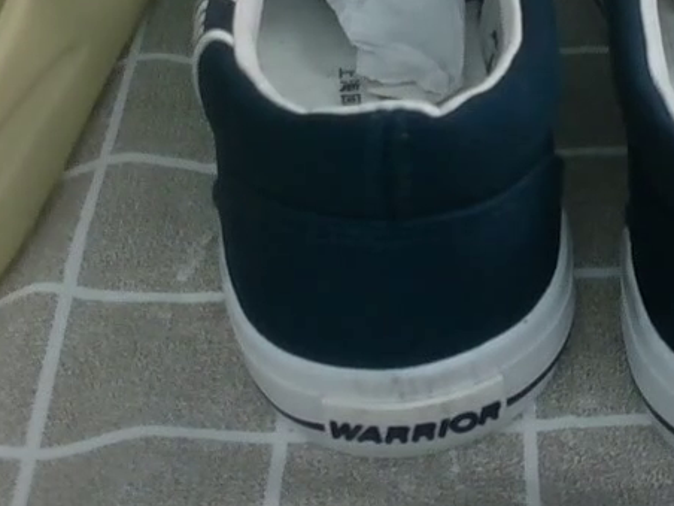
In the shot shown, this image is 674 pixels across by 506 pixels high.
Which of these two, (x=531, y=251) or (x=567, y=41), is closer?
(x=531, y=251)

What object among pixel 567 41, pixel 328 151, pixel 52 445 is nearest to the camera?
pixel 328 151

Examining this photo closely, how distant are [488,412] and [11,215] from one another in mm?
118

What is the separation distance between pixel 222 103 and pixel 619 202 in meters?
0.110

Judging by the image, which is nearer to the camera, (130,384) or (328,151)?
(328,151)

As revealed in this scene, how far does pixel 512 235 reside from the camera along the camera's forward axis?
0.245 meters

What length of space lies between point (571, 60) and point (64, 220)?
132mm

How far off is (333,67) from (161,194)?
0.216ft

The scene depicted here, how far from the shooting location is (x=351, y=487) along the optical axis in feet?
0.875

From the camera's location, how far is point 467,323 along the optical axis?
0.815 ft

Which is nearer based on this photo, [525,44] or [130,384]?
[525,44]

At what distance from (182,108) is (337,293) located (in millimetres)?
128

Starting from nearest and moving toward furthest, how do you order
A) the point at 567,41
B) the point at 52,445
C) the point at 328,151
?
the point at 328,151
the point at 52,445
the point at 567,41

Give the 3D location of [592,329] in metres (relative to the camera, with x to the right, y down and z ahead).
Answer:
(0.054, 0.017, 0.286)

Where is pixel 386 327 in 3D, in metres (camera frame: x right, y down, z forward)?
(0.009, 0.013, 0.246)

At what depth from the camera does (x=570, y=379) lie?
27.7 centimetres

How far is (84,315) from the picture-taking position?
0.312 m

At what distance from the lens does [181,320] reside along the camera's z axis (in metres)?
0.306

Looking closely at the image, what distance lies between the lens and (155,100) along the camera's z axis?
362 mm

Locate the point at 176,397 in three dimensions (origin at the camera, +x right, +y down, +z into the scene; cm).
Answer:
(-3.2, 3.0, 29.0)

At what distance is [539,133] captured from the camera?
9.50 inches

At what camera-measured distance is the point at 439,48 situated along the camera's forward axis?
288 millimetres
